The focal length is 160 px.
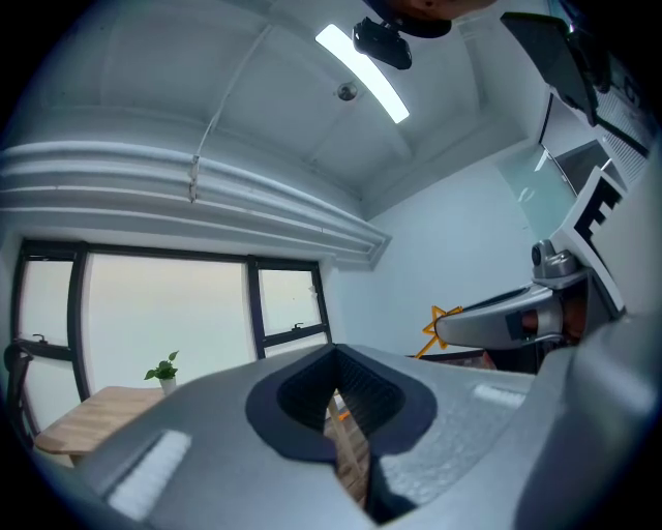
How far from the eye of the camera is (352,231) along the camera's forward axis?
75.48 inches

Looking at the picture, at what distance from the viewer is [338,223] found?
1.75 metres

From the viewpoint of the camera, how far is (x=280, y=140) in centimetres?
168.0

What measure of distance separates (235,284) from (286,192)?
3.217 ft

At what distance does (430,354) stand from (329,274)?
181.6cm

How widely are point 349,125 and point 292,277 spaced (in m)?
2.13

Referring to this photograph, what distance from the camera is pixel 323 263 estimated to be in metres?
2.05

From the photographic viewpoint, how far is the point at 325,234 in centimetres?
189.1

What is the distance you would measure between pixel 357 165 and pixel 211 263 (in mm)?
2502

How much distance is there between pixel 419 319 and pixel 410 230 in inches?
50.67

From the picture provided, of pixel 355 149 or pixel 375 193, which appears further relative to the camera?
pixel 375 193

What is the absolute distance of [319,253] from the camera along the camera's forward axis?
1.85 meters

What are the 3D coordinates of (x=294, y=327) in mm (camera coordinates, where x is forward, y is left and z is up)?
(1625, 420, -687)

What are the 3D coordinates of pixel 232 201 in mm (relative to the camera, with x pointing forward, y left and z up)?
(993, 742, 474)

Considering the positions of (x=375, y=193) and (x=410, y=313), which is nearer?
(x=410, y=313)

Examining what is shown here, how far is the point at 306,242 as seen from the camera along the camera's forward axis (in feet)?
5.75

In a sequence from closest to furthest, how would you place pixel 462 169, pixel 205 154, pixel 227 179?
pixel 227 179 < pixel 205 154 < pixel 462 169

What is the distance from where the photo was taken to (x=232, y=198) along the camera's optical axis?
3.185 ft

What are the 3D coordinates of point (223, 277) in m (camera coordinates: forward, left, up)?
(1.299, 1.023, -0.120)

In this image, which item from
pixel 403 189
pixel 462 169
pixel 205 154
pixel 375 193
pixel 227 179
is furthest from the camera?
pixel 375 193

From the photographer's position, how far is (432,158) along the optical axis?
1876 mm

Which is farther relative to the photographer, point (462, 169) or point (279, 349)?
point (462, 169)

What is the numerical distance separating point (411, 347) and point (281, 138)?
133.62 inches
